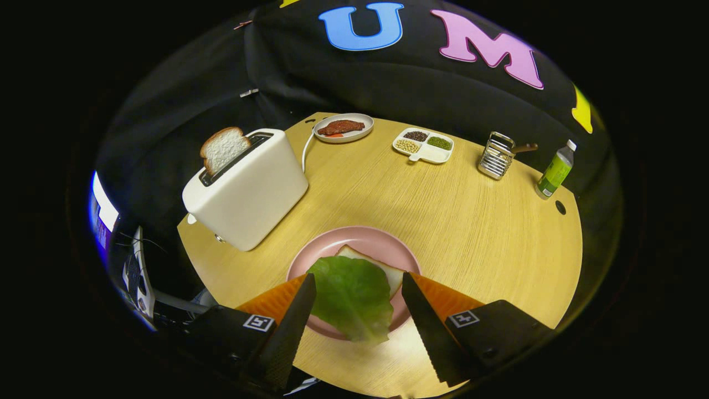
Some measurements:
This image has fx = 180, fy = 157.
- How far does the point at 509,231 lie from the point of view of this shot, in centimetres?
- Maybe 26.8 centimetres.
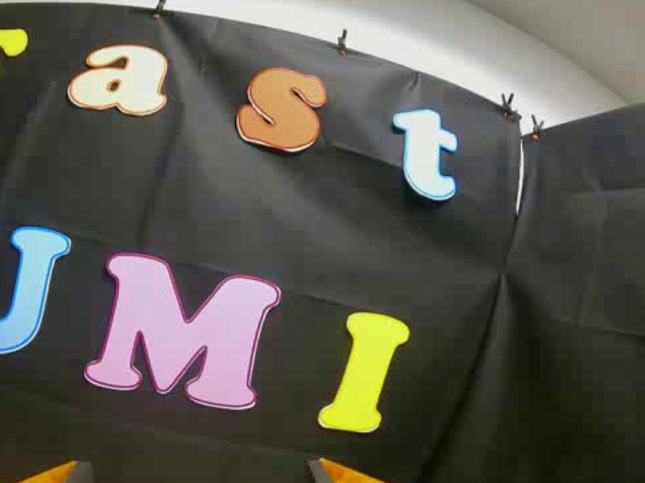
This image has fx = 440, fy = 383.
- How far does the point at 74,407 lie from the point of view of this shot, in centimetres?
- Maybe 68.5 centimetres.
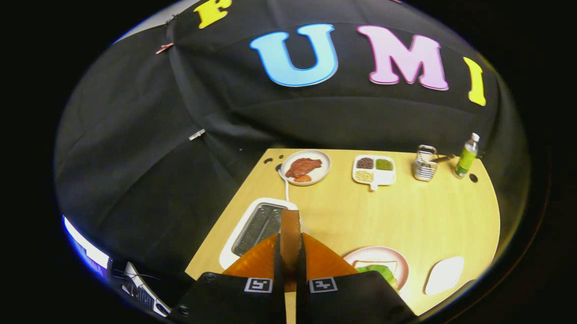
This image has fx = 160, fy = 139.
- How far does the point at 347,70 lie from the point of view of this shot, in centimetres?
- Maybe 46.6 centimetres.
